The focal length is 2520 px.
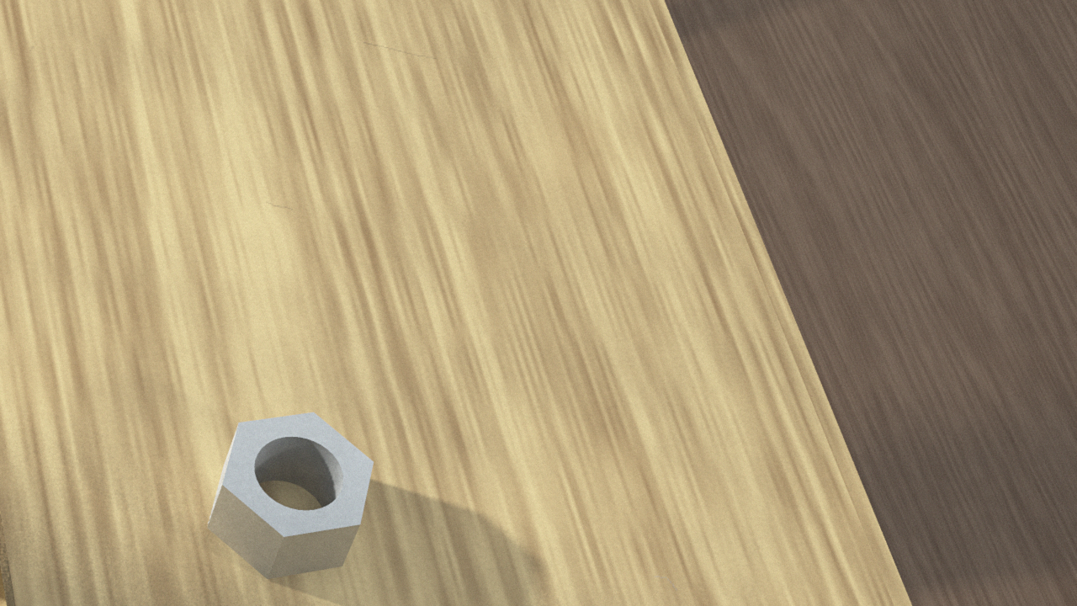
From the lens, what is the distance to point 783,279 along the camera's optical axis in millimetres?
1820

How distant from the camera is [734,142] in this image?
1.901 metres

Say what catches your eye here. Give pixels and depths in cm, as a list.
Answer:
- nut (305,466): 46.6 cm

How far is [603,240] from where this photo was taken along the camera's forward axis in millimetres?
538

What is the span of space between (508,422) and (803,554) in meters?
0.064

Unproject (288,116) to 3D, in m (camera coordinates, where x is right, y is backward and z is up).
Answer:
(-0.053, -0.533, 0.039)

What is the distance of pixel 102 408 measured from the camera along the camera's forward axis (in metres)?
0.468

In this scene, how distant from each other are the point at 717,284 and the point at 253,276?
0.102 meters

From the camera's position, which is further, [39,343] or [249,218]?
[249,218]

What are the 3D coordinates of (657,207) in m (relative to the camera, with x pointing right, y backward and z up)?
(0.026, -0.550, 0.021)

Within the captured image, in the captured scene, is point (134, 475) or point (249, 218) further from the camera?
point (249, 218)

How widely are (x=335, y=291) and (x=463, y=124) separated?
0.202 ft

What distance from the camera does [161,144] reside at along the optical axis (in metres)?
0.517

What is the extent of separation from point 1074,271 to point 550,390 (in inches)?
58.12

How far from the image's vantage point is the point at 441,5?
1.875 ft

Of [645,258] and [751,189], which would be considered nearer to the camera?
[645,258]

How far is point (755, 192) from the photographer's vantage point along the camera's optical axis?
1872 millimetres

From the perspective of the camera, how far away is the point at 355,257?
1.682 feet
